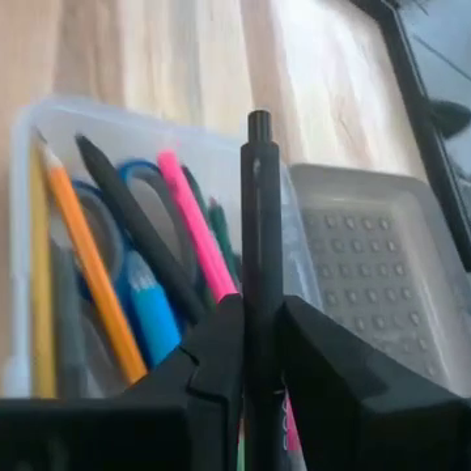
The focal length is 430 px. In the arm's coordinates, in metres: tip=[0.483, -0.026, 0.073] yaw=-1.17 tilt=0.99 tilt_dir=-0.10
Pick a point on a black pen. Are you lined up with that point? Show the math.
Black pen: pixel (261, 224)
Where the gripper would land if it went straight down: (143, 353)
Gap right in the image ≈ -0.010 m (measured in the arm's xy plane; from this camera angle, the point appears right of the landing spot)
Gap up in the image ≈ 0.016 m
Image right, in the arm's axes = (cos(yaw), sin(yaw)) = (cos(-1.17), sin(-1.17)) = (0.390, -0.921)
Image up, in the arm's axes = (-sin(yaw), cos(yaw)) = (0.921, 0.390)
Move = gap right × image right + gap up × image up = -0.010 × (0.390, -0.921) + 0.016 × (0.921, 0.390) = (0.011, 0.015) m
Target = tip + move = (0.483, -0.026) + (0.011, 0.015) = (0.494, -0.011) m
Length of the move = √(0.011² + 0.015²) = 0.019 m
Lined up (within 0.02 m)? 0.019 < 0.02, so yes
